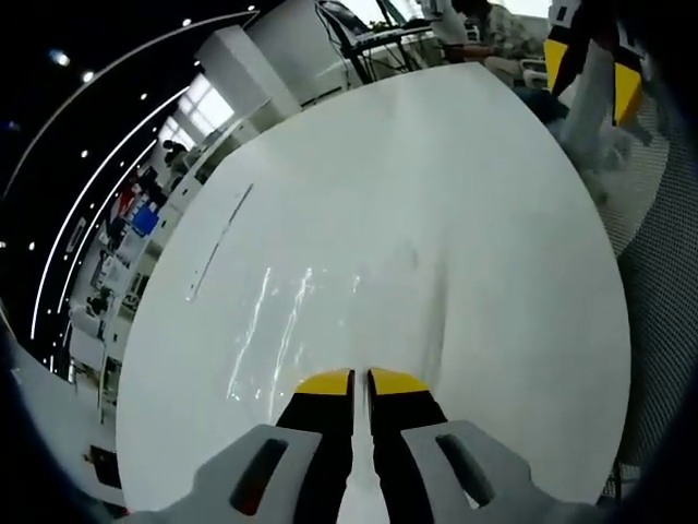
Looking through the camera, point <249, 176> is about 54.7 centimeters away.
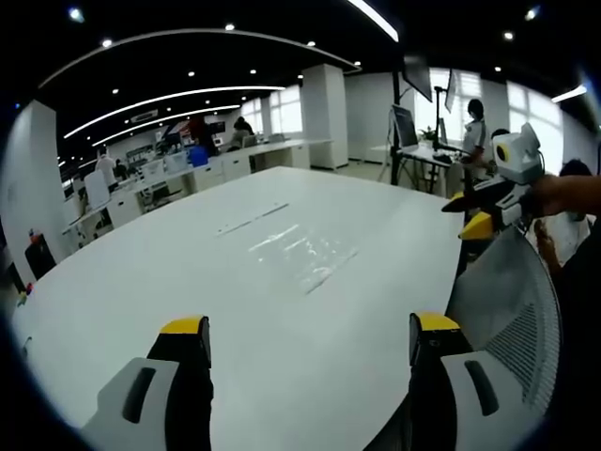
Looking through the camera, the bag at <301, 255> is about 45.2 centimeters away.
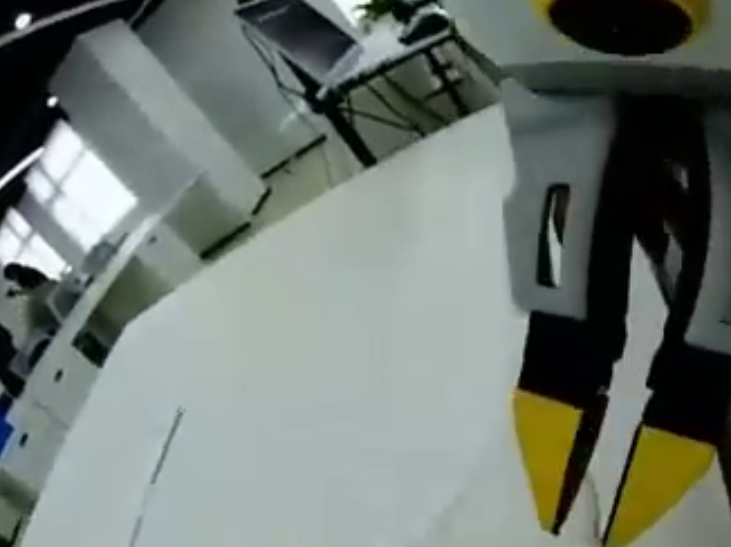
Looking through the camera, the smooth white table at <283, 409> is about 45.5 centimeters away.
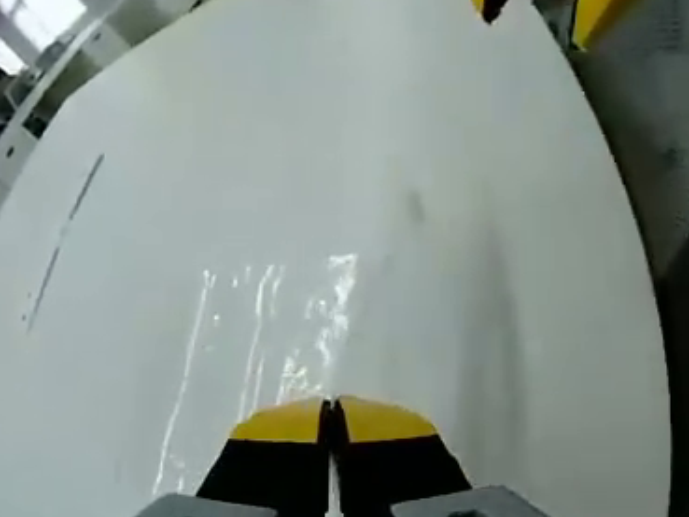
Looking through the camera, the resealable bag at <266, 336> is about 22.5 centimeters away.
